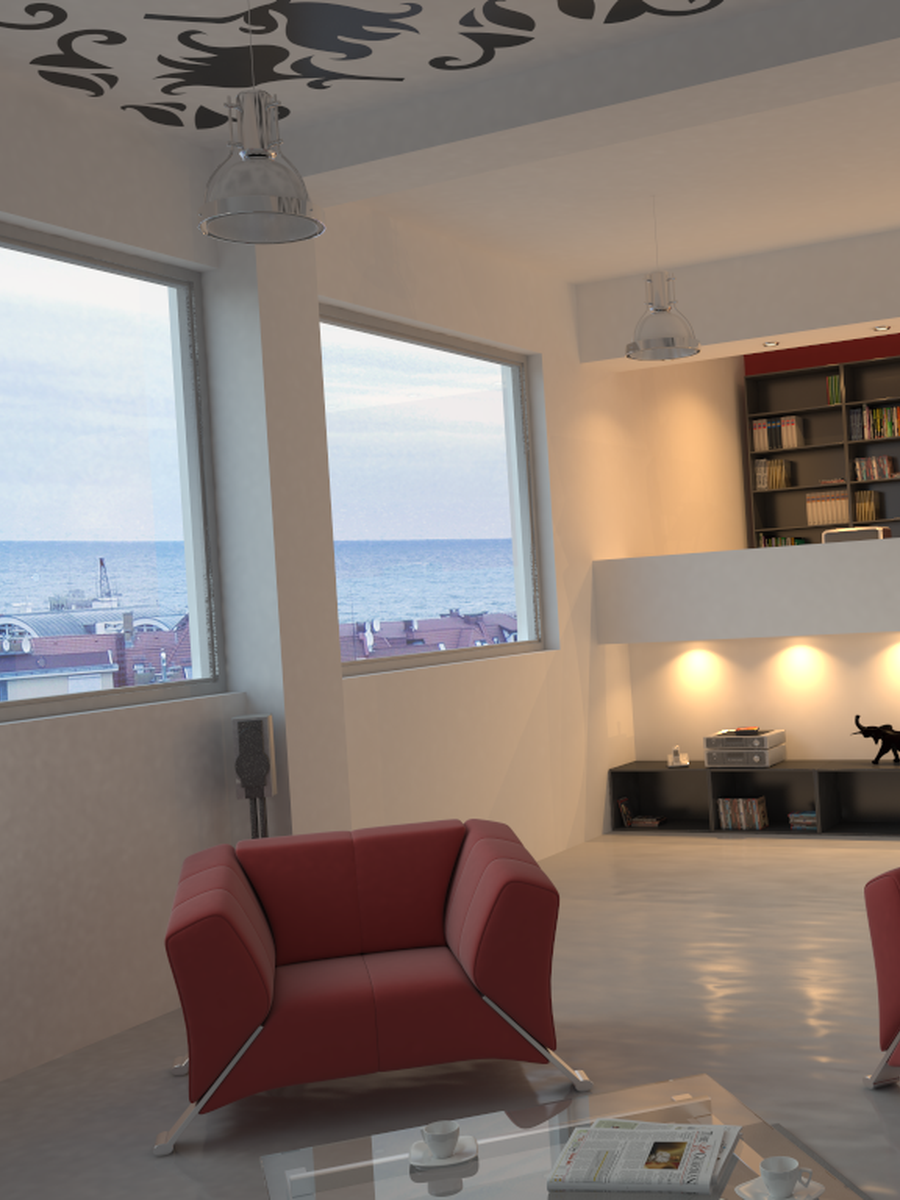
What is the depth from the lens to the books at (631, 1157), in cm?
297.4
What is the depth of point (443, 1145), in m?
3.04
